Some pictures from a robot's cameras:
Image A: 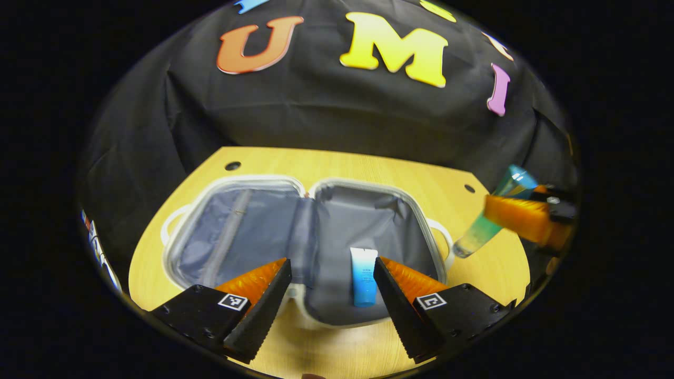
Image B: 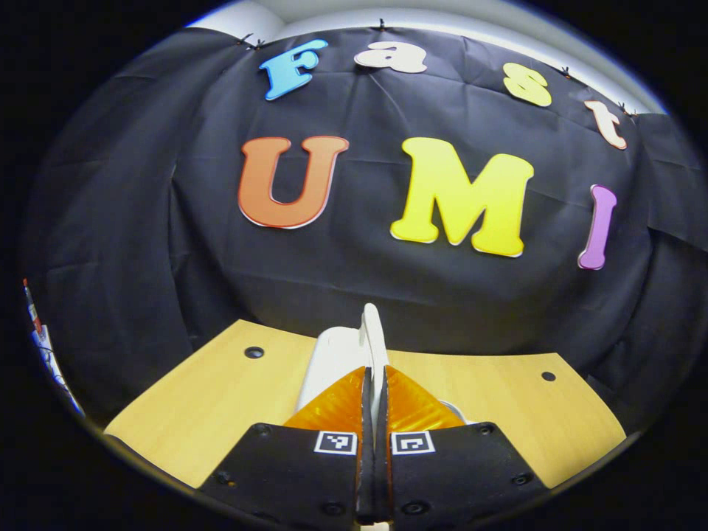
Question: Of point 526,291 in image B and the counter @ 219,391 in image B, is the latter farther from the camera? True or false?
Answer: false

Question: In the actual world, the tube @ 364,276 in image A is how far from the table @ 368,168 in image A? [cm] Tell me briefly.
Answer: Just about 37.7 cm.

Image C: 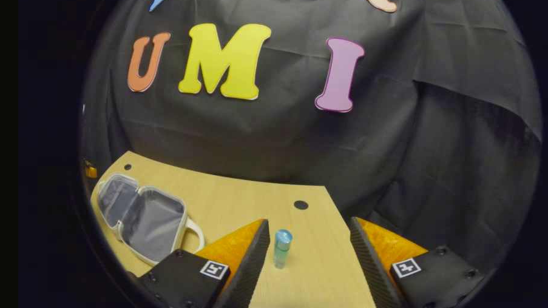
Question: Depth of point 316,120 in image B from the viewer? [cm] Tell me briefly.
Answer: I'd say 51.8 cm.

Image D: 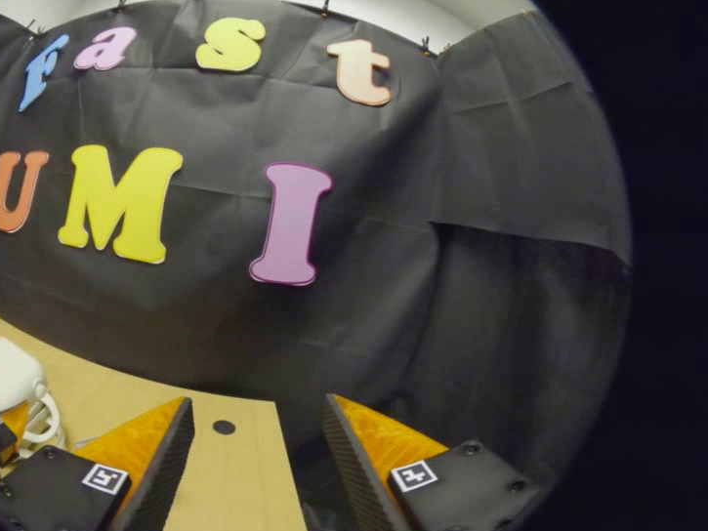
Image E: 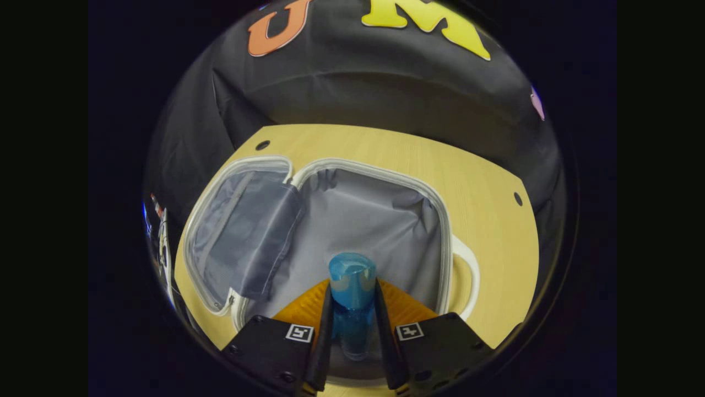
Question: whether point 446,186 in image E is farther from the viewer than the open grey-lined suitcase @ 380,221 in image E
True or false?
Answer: true

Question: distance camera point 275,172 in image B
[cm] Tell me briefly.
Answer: Its depth is about 57.3 cm.

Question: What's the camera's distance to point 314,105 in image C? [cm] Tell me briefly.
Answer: I'd estimate 74.0 cm.

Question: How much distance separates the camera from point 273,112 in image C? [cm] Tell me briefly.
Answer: The depth is 73.8 cm.

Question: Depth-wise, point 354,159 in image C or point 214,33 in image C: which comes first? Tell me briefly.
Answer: Point 214,33 in image C, by the look of it.

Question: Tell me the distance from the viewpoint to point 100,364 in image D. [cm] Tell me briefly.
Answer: The camera is 64.2 cm from point 100,364 in image D.

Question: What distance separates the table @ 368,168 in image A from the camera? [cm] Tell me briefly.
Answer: Depth: 51.2 cm.

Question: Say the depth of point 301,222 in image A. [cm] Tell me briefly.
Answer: Somewhere near 24.4 cm.

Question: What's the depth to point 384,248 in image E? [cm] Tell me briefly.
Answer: It's 25.3 cm away.

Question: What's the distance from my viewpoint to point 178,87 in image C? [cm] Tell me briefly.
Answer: Roughly 67.6 cm.

